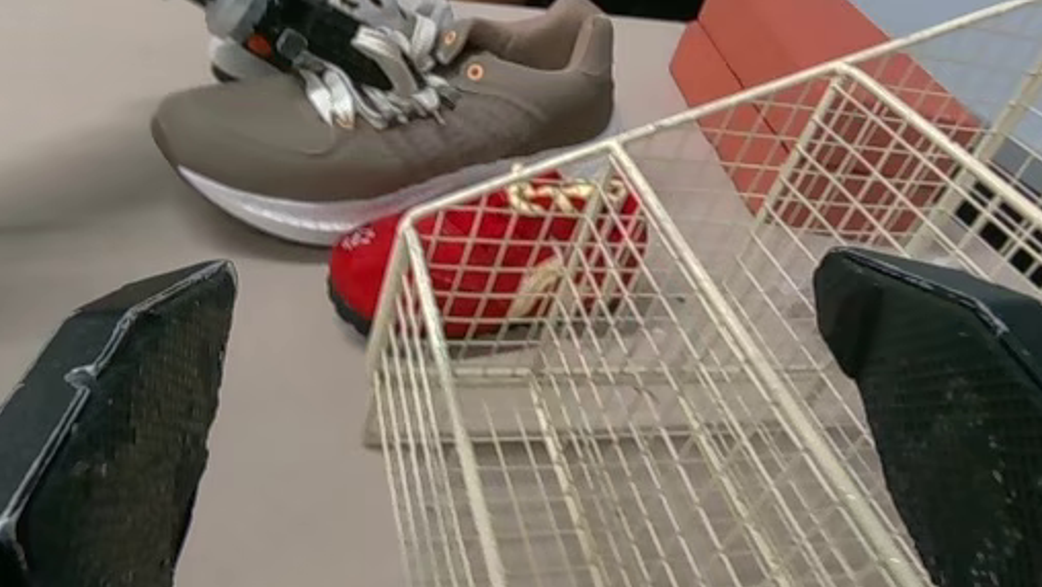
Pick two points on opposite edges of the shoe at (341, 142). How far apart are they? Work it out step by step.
Physical size ≈ 23.2 cm
Edge pixels: (194, 188), (613, 58)
Size in the image = √((613 − 194)² + (188 − 58)²) = 439 px
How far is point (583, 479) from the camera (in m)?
0.310
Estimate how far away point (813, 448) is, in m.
0.159
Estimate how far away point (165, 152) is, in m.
0.381
